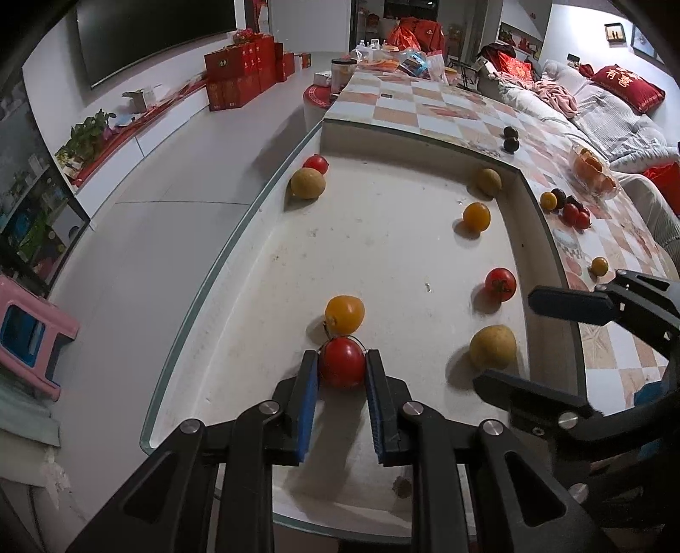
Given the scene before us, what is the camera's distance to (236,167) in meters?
1.15

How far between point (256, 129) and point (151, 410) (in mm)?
1762

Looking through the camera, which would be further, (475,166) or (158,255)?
(158,255)

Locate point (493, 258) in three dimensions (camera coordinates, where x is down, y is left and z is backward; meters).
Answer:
(-0.025, -0.115, -0.176)

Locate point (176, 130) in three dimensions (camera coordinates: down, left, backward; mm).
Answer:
(-1220, 1267, -1422)

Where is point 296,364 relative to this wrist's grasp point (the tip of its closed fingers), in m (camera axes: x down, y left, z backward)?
(0.003, 0.024, 0.000)

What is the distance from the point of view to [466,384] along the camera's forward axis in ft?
0.41

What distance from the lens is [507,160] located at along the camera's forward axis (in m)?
0.28

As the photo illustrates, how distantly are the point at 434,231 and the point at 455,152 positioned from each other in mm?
105

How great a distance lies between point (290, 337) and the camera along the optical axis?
139mm

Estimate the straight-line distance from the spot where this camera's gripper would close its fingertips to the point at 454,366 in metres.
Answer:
0.06

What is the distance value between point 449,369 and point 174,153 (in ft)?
6.05

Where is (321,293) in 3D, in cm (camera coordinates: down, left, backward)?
(0.1, 1.2, -15.4)

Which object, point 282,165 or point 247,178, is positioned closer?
point 282,165

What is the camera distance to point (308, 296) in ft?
0.50

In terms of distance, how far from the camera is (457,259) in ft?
0.56

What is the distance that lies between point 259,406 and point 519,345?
0.15m

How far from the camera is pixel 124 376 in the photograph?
24.45 inches

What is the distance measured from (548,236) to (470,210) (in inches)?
2.69

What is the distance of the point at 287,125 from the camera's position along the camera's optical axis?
1.41 m

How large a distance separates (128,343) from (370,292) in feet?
3.11

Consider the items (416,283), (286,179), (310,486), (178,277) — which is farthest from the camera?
(178,277)

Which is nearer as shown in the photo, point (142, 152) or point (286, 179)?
point (286, 179)

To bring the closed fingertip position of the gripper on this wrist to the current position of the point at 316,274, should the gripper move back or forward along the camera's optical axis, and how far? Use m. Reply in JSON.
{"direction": "forward", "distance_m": 0.030}

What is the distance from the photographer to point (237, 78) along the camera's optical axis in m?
1.43

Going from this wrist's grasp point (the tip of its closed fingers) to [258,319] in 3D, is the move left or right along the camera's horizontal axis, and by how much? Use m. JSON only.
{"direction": "left", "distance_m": 0.048}

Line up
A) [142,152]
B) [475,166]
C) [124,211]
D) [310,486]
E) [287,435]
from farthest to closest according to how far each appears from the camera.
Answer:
1. [142,152]
2. [124,211]
3. [475,166]
4. [310,486]
5. [287,435]
